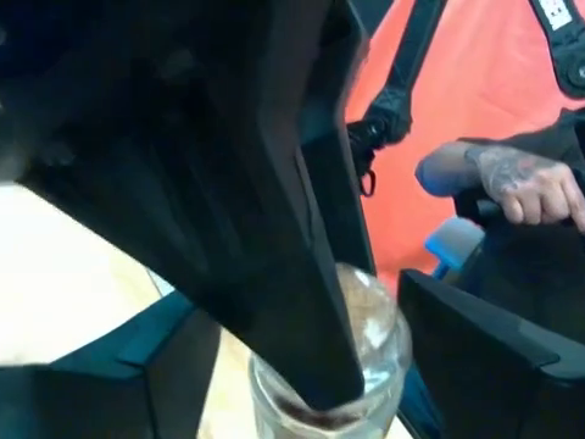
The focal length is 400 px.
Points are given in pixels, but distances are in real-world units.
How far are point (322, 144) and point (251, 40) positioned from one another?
0.193ft

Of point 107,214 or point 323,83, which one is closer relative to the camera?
point 107,214

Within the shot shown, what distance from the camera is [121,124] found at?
59mm

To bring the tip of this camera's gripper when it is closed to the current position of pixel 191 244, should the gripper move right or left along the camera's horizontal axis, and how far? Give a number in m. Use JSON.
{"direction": "left", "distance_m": 0.021}

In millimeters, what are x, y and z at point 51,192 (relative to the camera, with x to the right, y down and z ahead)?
(-42, -5, 65)

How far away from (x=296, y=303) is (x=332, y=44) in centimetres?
7.0

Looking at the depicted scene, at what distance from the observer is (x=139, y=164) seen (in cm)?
6.3

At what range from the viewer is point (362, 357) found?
86 millimetres

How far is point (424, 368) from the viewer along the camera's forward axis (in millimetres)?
92

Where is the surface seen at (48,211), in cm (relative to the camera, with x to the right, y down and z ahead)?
(-20.5, -0.7, 31.7)

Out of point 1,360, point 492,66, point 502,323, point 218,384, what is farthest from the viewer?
point 492,66

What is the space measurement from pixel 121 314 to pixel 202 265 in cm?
23.6

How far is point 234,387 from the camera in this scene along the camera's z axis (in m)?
0.270

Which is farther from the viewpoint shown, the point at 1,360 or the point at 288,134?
the point at 1,360

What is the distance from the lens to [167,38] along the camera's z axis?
0.158ft

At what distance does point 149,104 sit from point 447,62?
1.763 m

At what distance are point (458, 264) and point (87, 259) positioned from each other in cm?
82.9

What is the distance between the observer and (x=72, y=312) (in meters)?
0.255

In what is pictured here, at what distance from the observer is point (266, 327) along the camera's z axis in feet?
0.247

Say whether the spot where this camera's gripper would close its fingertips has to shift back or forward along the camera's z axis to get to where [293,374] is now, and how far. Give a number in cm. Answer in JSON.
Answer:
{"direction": "back", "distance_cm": 2.8}

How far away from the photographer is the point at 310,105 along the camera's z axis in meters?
0.107

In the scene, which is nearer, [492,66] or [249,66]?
[249,66]

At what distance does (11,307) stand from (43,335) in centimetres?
2.9

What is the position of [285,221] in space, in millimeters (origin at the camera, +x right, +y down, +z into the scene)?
(-1, 0, 64)

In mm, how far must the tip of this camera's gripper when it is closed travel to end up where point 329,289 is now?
40

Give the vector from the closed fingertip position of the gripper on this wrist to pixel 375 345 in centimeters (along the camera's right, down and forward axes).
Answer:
(1.4, 0.7, -2.2)

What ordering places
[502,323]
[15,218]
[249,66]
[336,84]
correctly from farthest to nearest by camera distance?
[15,218] > [336,84] > [502,323] > [249,66]
